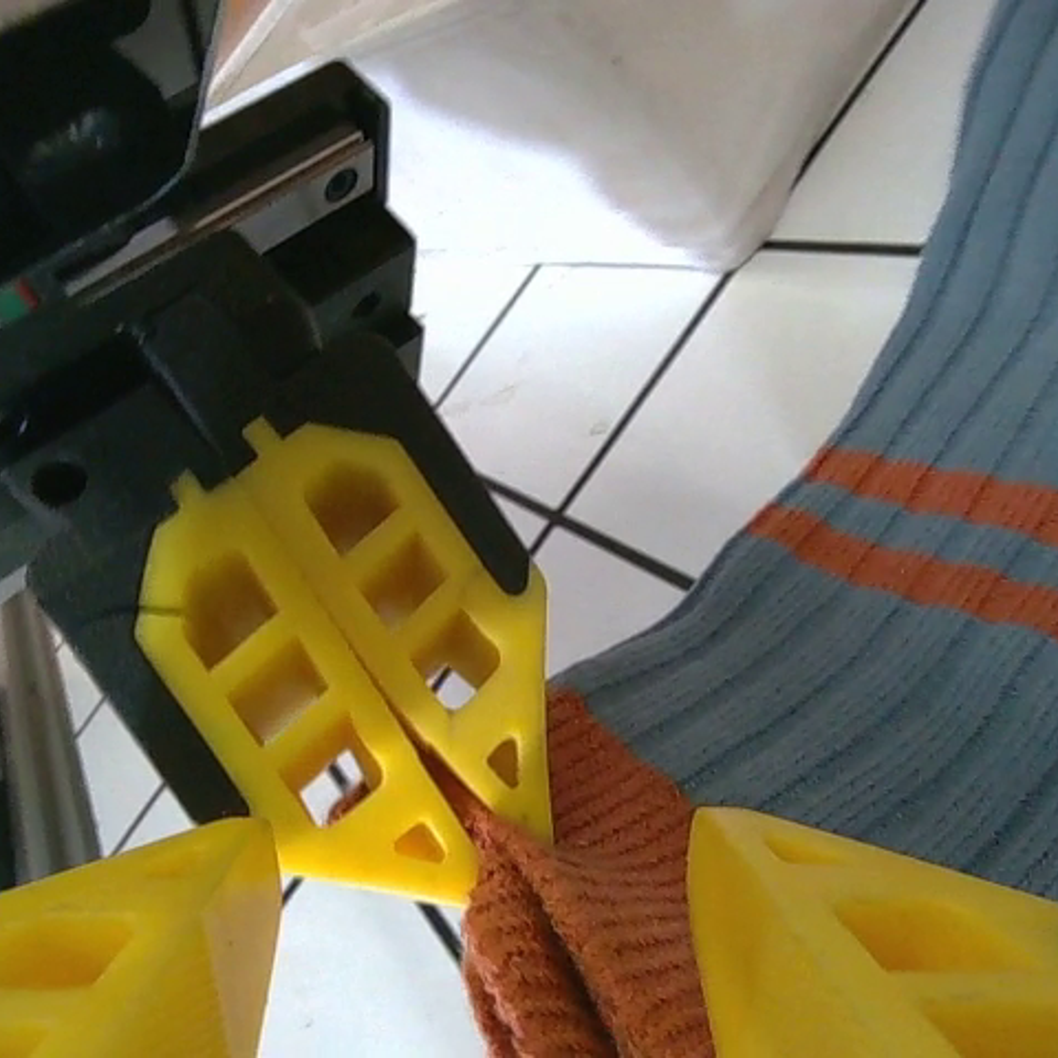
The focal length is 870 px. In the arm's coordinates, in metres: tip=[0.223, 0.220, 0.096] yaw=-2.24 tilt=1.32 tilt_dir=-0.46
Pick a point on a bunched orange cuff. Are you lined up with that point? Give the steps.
Bunched orange cuff: pixel (605, 884)
Going straight down, the gripper lands at: (549, 897)
Offset right in the picture ≈ 0.003 m
Offset up in the picture ≈ 0.002 m
Picture right, in the arm's axes = (cos(yaw), sin(yaw)) = (cos(-2.24), sin(-2.24)) = (-0.620, -0.784)
Picture up, in the arm's axes = (-sin(yaw), cos(yaw)) = (0.784, -0.620)
Move = offset right · picture right + offset up · picture up = 0.003 · (-0.620, -0.784) + 0.002 · (0.784, -0.620) = (0.000, -0.004) m
Goal = tip + move = (0.223, 0.220) + (0.000, -0.004) = (0.223, 0.216) m
Distance to move = √(0.000² + (-0.004)²) = 0.004 m
Lined up (within 0.02 m)? 0.004 < 0.02, so yes
